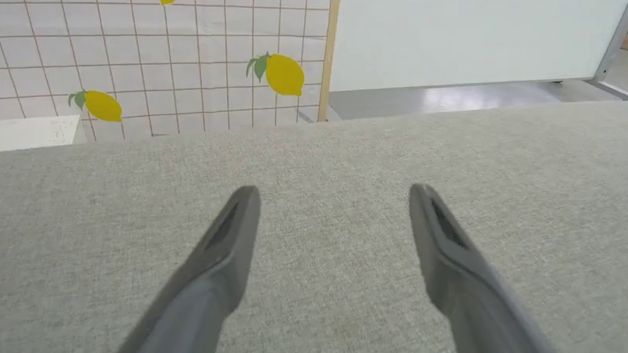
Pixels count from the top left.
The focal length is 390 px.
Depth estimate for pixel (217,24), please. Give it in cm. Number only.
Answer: 67
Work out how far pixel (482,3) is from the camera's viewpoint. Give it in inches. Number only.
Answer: 41
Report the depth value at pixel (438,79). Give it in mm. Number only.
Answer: 1143
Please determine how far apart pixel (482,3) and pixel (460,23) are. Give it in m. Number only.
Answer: 0.08
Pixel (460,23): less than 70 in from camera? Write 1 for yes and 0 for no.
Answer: 1
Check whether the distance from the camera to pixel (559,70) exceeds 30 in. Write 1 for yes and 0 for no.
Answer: 1
